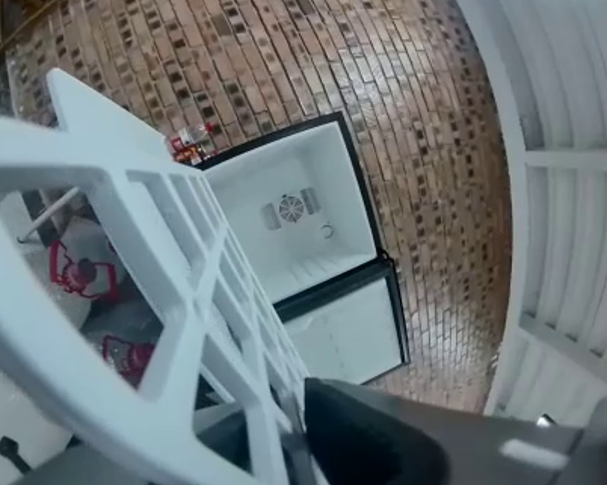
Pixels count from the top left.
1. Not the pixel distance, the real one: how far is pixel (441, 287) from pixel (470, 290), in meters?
0.289 m.
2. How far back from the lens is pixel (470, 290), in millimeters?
1274 mm.
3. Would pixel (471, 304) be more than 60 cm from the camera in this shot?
Yes.
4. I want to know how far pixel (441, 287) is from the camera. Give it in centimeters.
119.5 cm.
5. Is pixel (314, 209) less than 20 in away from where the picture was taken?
No.
